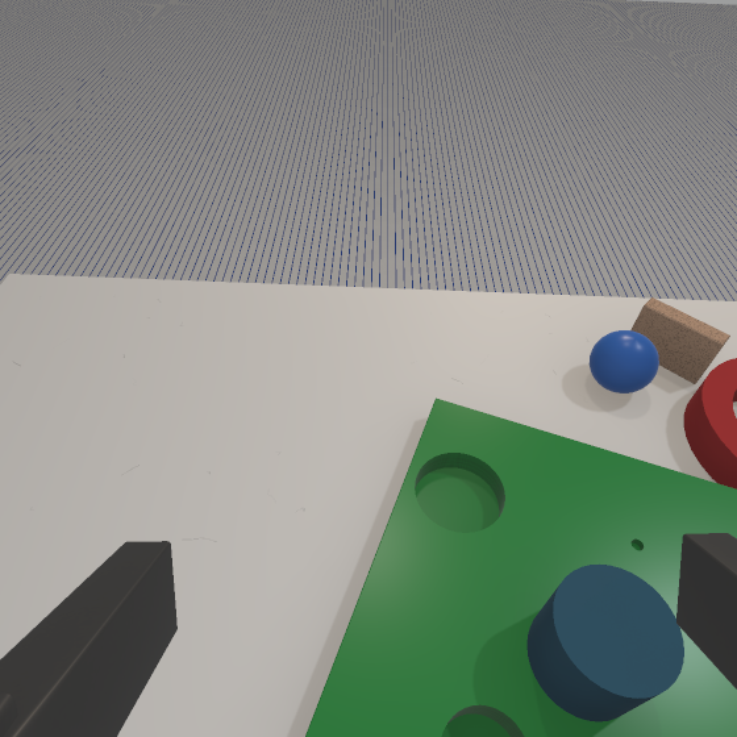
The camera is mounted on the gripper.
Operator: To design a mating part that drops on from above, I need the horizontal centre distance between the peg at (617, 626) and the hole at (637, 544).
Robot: Approximately 2.5 inches.
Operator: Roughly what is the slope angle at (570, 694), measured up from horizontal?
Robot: Approximately 90°.
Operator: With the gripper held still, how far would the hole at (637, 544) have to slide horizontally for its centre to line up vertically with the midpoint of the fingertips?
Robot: Approximately 5.6 inches.
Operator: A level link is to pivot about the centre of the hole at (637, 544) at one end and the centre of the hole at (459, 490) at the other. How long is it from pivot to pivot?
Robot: Approximately 3.4 inches.
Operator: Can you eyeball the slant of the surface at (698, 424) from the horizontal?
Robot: Approximately 90°.
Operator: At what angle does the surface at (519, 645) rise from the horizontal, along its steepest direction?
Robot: Approximately 0°.
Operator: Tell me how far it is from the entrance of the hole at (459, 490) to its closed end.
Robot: Approximately 0.6 inches.
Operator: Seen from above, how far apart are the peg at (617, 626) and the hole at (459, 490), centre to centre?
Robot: Approximately 3.5 inches.
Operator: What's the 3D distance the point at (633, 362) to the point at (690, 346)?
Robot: Approximately 2.1 inches.
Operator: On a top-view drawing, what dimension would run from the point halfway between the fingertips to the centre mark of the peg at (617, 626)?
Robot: Approximately 3.4 inches.
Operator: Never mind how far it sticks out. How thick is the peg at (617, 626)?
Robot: Approximately 1.8 inches.
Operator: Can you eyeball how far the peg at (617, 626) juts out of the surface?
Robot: Approximately 1.5 inches.
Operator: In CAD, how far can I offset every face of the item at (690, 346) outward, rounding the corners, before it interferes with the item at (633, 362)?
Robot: Approximately 0.7 inches.
